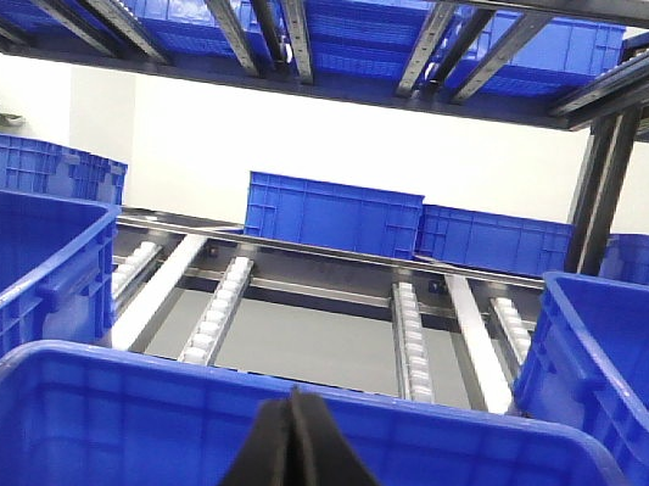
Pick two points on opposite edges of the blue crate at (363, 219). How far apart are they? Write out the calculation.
Actual size: about 42.4 cm
Edge pixels: (248, 203), (417, 227)
Size in the image = sqrt((417 - 248)^2 + (227 - 203)^2) = 171 px
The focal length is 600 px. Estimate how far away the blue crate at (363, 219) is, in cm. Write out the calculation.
Depth = focal length * actual size / size in the image = 600 * 42.4 / 171 = 148.8 cm
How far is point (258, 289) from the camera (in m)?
1.13
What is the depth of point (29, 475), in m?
0.47
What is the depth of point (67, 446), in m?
0.48
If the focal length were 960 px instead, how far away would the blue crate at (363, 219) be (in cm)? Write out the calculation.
Depth = focal length * actual size / size in the image = 960 * 42.4 / 171 = 238.0 cm
